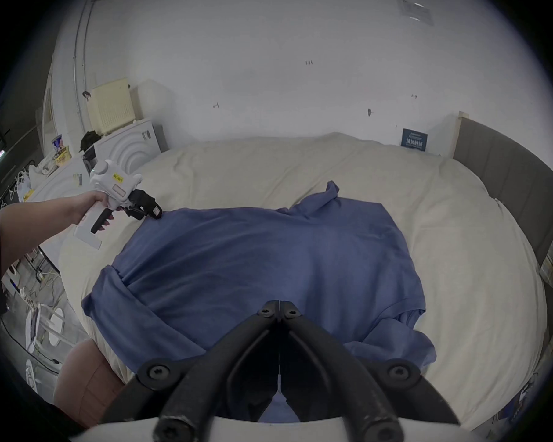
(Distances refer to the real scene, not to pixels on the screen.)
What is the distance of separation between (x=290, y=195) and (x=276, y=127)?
78.4 centimetres

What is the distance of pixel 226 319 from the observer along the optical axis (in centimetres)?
20.7

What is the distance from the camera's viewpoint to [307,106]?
859mm

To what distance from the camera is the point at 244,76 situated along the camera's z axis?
817 millimetres

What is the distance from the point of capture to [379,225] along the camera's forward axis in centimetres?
29.2

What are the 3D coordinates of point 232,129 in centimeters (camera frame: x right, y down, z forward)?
(-31.0, -64.1, 108.0)

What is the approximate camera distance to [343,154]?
2.047ft

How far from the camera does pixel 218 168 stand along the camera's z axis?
0.610 metres

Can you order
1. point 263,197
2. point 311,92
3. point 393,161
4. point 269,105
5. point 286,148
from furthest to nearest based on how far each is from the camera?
point 269,105 → point 311,92 → point 286,148 → point 393,161 → point 263,197

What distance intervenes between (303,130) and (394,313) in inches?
40.83

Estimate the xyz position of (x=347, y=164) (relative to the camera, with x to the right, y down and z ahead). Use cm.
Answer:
(24.1, -19.3, 53.8)

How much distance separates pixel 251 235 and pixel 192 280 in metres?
0.133

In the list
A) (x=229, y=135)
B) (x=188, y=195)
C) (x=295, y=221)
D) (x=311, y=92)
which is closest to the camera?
(x=295, y=221)

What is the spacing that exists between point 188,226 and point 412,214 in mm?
509

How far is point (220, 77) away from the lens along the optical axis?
0.848m

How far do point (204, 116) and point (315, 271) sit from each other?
1.305 metres

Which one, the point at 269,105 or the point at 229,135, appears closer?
the point at 269,105

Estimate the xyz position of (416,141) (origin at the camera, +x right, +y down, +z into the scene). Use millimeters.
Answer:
(845, -490, 752)

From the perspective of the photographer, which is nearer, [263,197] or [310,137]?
[263,197]

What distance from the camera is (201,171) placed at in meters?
0.613

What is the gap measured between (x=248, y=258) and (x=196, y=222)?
169mm

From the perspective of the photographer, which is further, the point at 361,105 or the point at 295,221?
the point at 361,105

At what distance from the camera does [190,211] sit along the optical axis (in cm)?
40.2
